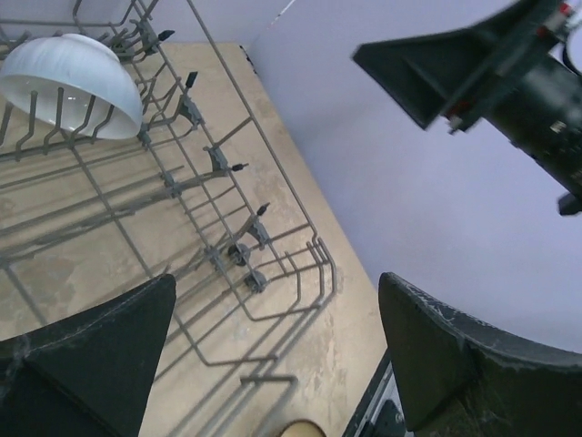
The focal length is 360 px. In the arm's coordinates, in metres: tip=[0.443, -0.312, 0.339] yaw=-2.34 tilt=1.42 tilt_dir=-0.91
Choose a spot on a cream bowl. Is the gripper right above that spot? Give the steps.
Cream bowl: at (74, 63)
Spot straight below the gripper: (69, 367)
Gap right in the image ≈ -0.098 m
Gap up in the image ≈ 0.207 m
Image right, in the arm's axes = (cos(yaw), sin(yaw)) = (cos(-2.34), sin(-2.34)) = (-0.696, -0.718)
Image up, in the arm's axes = (-sin(yaw), cos(yaw)) = (0.718, -0.696)
Move = gap right · image right + gap up · image up = -0.098 · (-0.696, -0.718) + 0.207 · (0.718, -0.696) = (0.217, -0.074) m
Goal = tip + move = (0.443, -0.312) + (0.217, -0.074) = (0.660, -0.386) m
Length of the move = √(0.217² + (-0.074)²) = 0.229 m
Lined up (within 0.02 m)? 0.229 ≥ 0.02, so no
